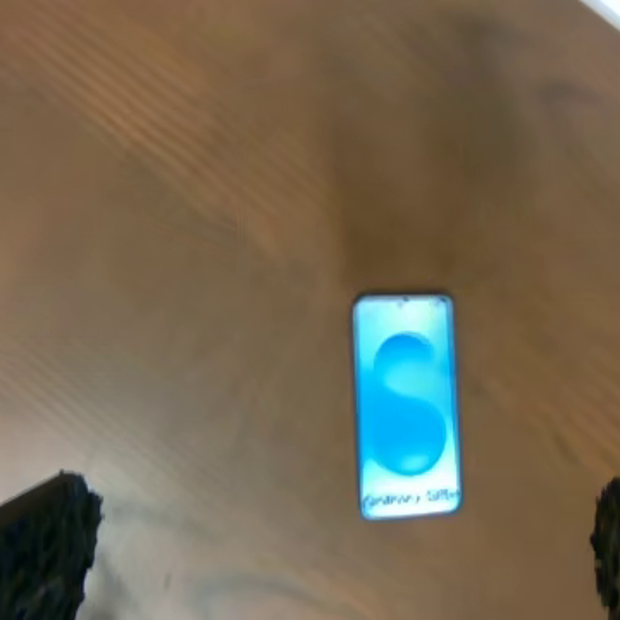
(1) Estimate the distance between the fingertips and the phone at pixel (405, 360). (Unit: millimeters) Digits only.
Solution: 316
